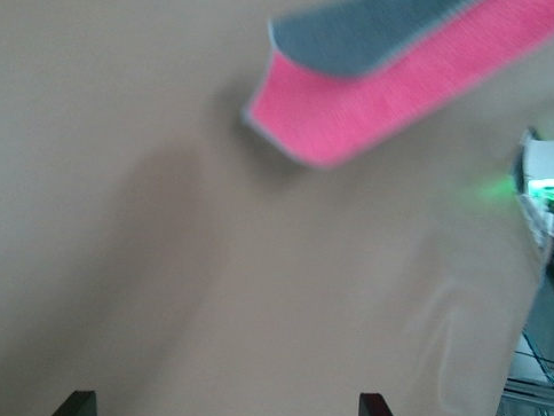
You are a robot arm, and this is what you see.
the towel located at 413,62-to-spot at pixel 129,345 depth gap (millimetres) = 92
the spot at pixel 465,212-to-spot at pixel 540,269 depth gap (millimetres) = 196
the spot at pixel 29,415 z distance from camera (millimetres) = 363
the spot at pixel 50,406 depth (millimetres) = 375
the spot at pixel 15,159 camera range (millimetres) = 379
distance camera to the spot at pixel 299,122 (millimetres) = 394
